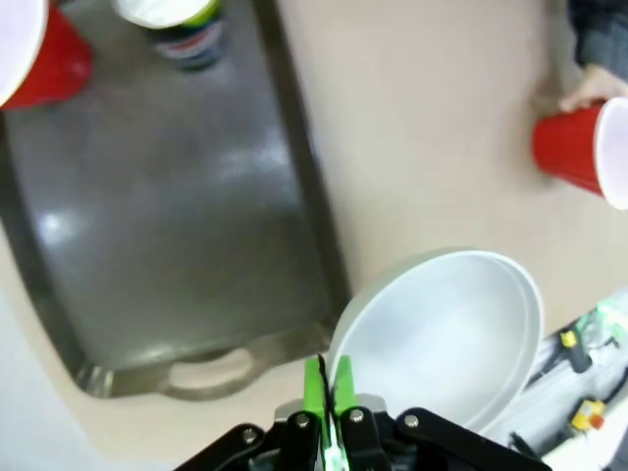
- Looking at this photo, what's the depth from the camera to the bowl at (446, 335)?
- 17.9 centimeters
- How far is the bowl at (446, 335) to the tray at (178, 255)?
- 21.0 centimeters
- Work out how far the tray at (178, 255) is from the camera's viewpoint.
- 27.8 centimeters
